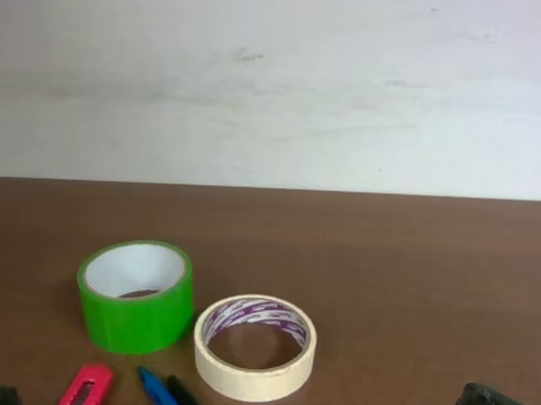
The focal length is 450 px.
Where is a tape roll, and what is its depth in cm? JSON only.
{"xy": [136, 275], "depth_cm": 39.0}
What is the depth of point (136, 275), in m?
0.390
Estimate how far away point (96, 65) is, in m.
0.563
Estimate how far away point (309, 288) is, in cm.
41.5
